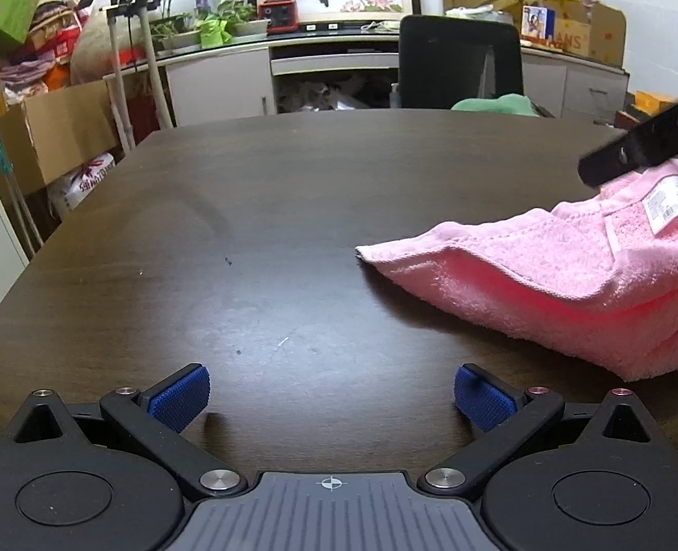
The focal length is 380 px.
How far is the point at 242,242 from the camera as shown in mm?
252

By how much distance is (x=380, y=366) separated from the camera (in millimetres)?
170

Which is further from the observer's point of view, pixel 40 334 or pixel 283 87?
pixel 283 87

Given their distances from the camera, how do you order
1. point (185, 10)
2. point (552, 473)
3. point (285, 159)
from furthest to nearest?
point (185, 10)
point (285, 159)
point (552, 473)

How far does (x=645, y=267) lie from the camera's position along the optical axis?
128 millimetres

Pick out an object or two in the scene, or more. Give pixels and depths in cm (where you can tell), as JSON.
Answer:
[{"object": "pink towel", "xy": [574, 262]}, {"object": "table", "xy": [274, 217], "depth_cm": 27.7}]

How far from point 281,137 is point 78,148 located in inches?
50.95

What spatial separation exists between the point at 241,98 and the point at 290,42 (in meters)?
0.297

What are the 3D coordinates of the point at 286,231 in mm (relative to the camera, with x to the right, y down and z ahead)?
(-36, -30, 261)

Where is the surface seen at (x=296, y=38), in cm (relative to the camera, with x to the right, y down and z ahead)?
(-16.3, -93.3, 128.7)

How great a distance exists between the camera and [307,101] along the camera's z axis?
148.5 cm

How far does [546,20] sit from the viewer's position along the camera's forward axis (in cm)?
130.6

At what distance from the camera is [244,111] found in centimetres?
139.4

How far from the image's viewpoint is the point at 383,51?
135.7cm

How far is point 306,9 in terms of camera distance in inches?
62.86

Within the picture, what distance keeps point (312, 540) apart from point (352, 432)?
0.099 metres

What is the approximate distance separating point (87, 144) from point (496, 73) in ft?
5.287

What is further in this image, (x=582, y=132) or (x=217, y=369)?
(x=582, y=132)
